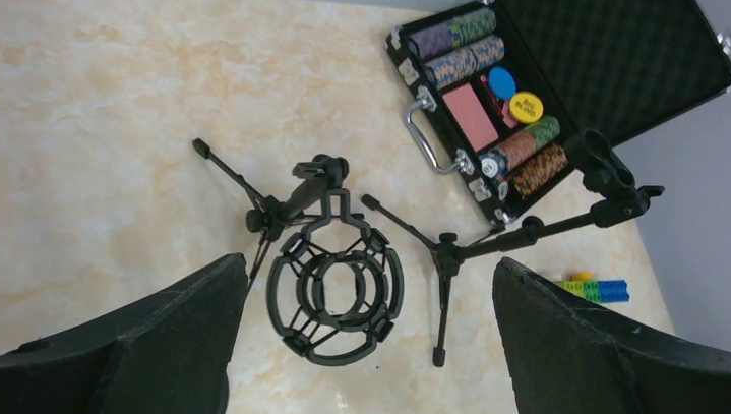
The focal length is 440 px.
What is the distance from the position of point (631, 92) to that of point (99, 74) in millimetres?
682

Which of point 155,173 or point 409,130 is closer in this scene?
point 155,173

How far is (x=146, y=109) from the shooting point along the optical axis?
1.451 feet

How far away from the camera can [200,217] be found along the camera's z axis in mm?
438

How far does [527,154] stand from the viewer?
61.8cm

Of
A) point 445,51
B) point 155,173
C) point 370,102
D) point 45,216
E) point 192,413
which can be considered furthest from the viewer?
point 445,51

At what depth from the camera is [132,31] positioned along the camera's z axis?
1.497 ft

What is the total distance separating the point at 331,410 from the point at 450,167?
324 millimetres

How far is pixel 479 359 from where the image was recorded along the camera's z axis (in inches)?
21.38

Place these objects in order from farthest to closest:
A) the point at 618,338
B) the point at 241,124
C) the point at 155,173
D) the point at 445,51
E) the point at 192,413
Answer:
the point at 445,51 > the point at 241,124 > the point at 155,173 > the point at 192,413 > the point at 618,338

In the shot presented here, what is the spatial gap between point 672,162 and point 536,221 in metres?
0.51

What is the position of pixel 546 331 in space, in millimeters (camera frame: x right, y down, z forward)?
(42, 29, 102)

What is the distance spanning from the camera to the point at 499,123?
644mm

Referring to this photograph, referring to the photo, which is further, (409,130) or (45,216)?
(409,130)

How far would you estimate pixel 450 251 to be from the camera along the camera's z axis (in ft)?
1.68

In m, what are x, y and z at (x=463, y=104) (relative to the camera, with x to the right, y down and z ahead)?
(0.136, -0.143, 0.614)

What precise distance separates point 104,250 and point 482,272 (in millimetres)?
437

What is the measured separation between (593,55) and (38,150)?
701 millimetres

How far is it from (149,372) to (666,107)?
0.73 metres

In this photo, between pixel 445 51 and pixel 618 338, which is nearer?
pixel 618 338

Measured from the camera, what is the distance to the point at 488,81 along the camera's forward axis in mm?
652

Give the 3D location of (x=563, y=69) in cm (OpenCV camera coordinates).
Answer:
(30.4, -21.1, 67.2)

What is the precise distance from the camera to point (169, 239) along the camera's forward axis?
419mm
